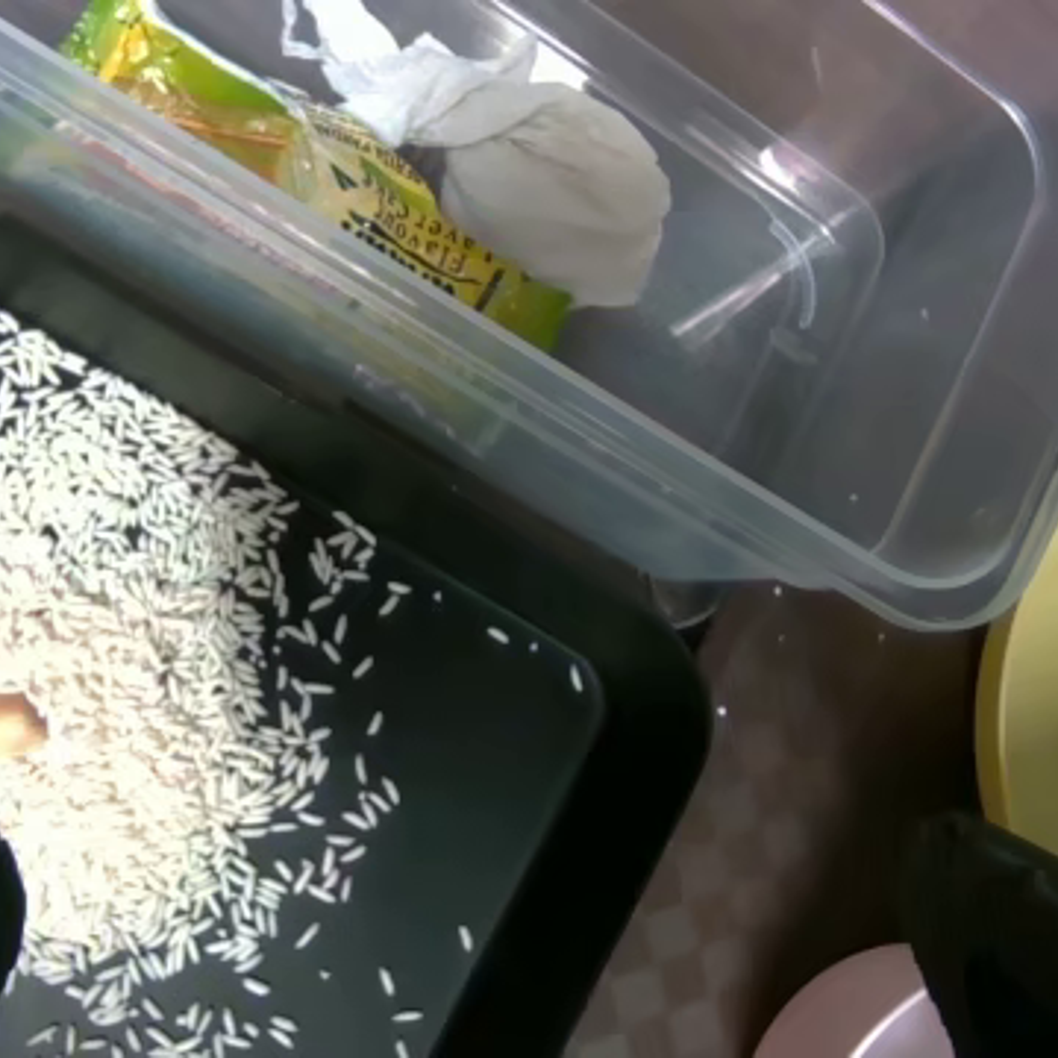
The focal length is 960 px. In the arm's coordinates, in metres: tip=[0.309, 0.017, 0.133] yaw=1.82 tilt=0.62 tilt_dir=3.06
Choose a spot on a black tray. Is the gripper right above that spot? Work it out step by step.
Black tray: pixel (553, 774)
Going straight down, the gripper lands at: (314, 742)
Offset right in the picture ≈ 0.060 m
Offset up in the picture ≈ -0.008 m
Picture right, in the arm's axes = (cos(yaw), sin(yaw)) = (cos(1.82), sin(1.82)) = (-0.247, 0.969)
Picture up, in the arm's axes = (-sin(yaw), cos(yaw)) = (-0.969, -0.247)
Move = offset right · picture right + offset up · picture up = 0.060 · (-0.247, 0.969) + (-0.008) · (-0.969, -0.247) = (-0.007, 0.060) m
Goal = tip + move = (0.309, 0.017) + (-0.007, 0.060) = (0.302, 0.077) m
Distance to move = √((-0.007)² + 0.060²) = 0.060 m
Lined up (within 0.02 m)? 0.060 ≥ 0.02, so no
